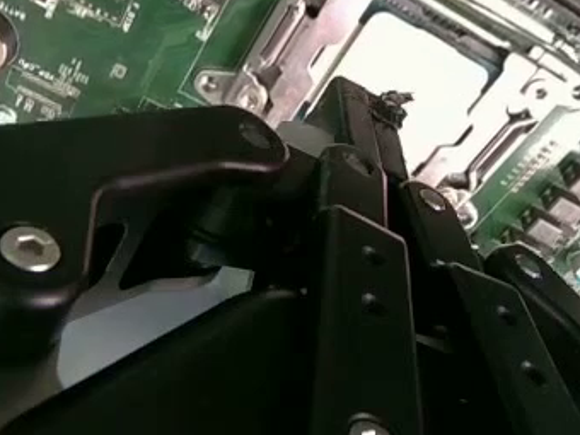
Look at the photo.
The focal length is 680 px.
Order point x=43, y=200 and point x=335, y=52 by distance to the camera: which is closest?
It's point x=43, y=200.
Depth-wise, point x=224, y=101 or point x=323, y=268: which comes first?
Point x=323, y=268 is closer to the camera.
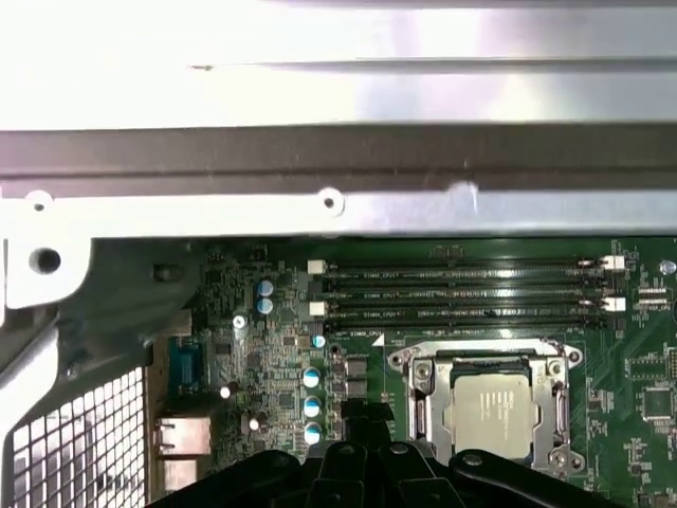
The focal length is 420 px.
Order point x=266, y=173 and point x=150, y=484 by distance to the camera: which is closest?
It's point x=266, y=173.
Depth-wise, point x=130, y=297 or point x=244, y=19: which comes first?
Point x=244, y=19 is closer to the camera.
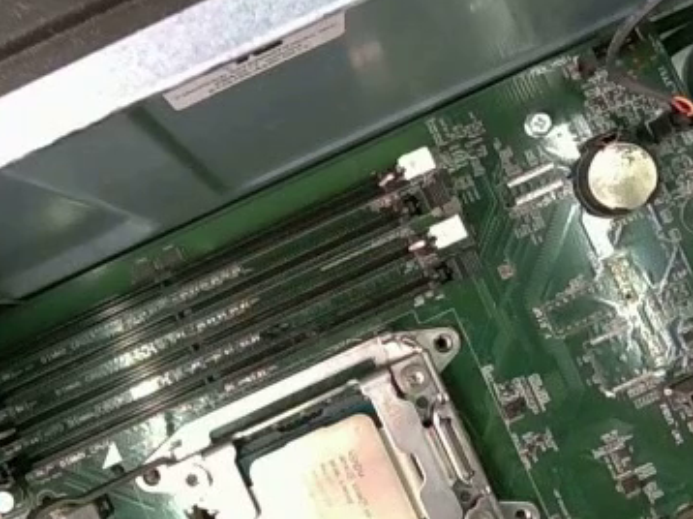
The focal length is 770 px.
Order point x=301, y=130 and point x=283, y=483 by distance to the camera: which is closest?
It's point x=301, y=130.
Depth-wise, point x=242, y=409 or point x=111, y=43: which comes first?
Point x=111, y=43 is closer to the camera.
